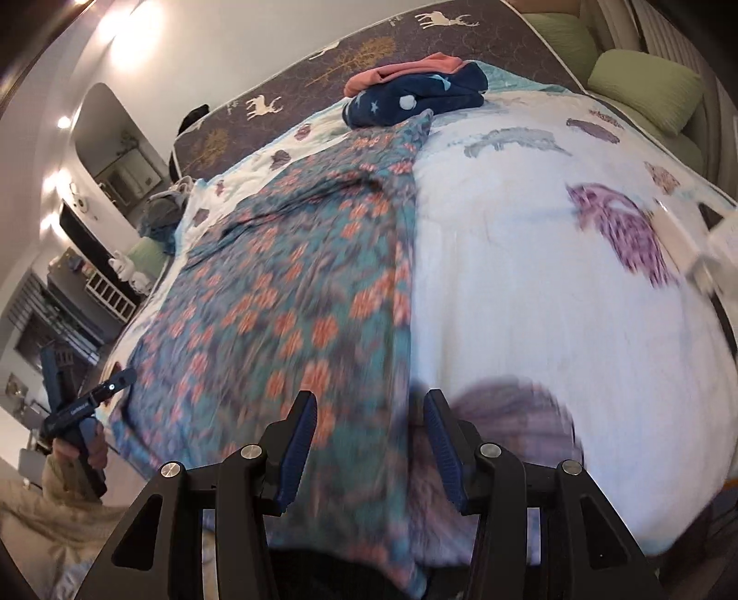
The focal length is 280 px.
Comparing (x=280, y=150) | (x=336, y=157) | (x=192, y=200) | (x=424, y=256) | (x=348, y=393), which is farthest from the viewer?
(x=192, y=200)

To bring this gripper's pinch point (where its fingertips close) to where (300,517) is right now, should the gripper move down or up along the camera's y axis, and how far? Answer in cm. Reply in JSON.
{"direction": "down", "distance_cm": 4.4}

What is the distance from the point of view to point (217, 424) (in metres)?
0.15

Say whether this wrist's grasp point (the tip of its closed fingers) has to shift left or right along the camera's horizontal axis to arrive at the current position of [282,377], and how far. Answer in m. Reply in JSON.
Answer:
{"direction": "left", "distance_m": 0.048}

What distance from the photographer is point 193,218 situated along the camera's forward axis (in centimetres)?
110.6

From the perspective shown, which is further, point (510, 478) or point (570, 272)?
point (570, 272)

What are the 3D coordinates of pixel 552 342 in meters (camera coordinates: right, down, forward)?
(0.069, 0.007, 0.093)

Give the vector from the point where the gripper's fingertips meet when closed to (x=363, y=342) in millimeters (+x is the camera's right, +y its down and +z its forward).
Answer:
(-4, -28, 1)

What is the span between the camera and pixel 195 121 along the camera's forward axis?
3.533ft

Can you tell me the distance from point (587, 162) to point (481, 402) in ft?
0.81

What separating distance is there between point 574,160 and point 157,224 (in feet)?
5.10

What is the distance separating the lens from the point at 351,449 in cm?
10.3

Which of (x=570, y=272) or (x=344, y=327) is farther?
(x=344, y=327)

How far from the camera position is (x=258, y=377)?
0.15m

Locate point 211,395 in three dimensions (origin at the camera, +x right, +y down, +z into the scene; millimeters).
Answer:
(-108, 48, 166)

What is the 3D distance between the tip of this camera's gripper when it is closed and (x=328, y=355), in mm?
31

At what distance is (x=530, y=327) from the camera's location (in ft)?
0.33

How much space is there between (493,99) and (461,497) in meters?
0.61

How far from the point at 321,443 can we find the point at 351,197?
0.629ft

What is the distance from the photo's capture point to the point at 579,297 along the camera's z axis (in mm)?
96

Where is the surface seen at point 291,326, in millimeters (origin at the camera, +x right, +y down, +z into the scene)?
(-46, 1, 161)

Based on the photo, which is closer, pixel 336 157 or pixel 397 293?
pixel 397 293

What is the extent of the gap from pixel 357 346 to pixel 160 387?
0.21 meters

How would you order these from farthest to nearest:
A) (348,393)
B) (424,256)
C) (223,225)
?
(223,225) > (424,256) > (348,393)

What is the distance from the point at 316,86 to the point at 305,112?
0.506ft

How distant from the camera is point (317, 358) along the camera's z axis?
0.454 ft

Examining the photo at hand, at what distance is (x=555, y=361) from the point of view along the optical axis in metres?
0.09
